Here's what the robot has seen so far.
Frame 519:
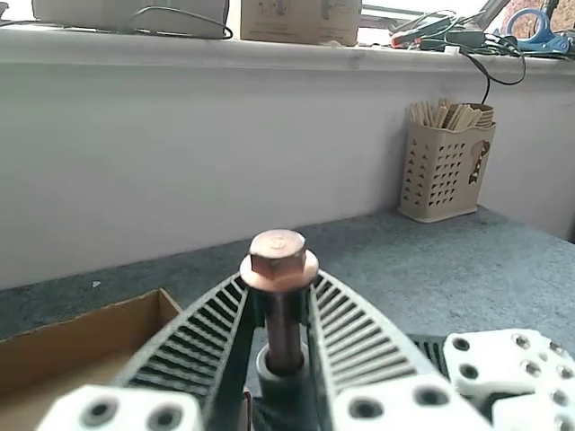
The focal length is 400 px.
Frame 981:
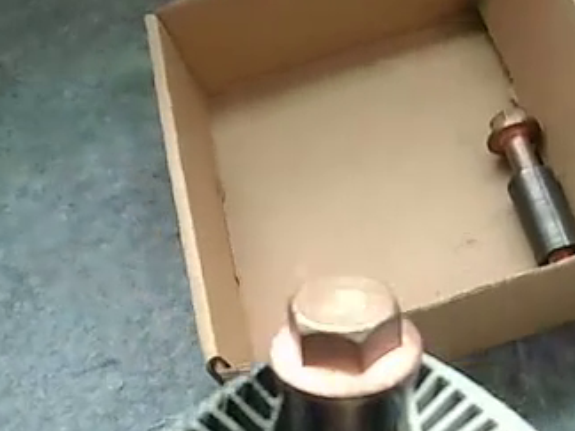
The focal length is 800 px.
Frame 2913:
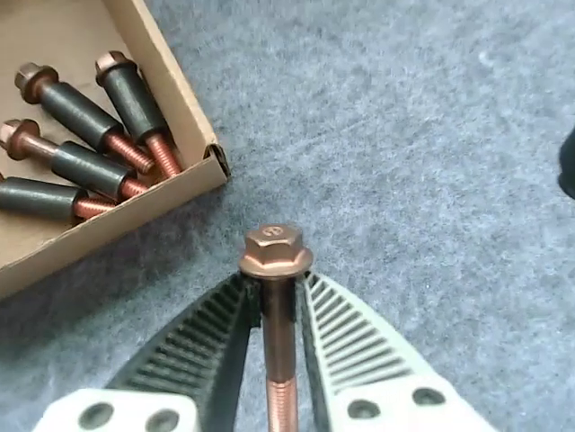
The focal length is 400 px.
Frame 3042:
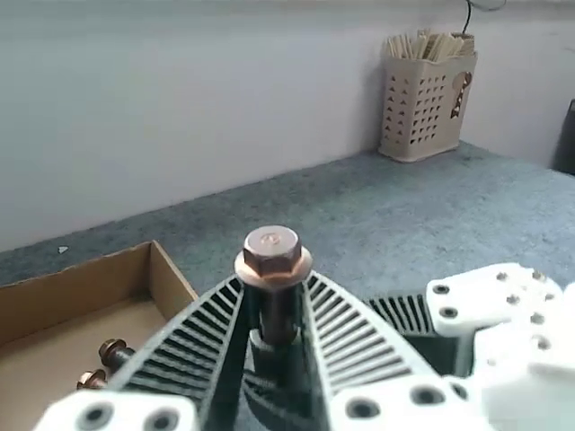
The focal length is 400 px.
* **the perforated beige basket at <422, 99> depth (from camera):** 598 mm.
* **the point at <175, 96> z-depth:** 467 mm.
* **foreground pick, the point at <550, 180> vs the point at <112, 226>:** The point at <112, 226>.
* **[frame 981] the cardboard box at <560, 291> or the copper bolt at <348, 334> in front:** The copper bolt.
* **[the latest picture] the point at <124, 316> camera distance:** 347 mm.
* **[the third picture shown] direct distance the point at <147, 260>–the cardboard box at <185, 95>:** 87 mm.
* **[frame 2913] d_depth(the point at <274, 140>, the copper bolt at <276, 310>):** 87 mm.
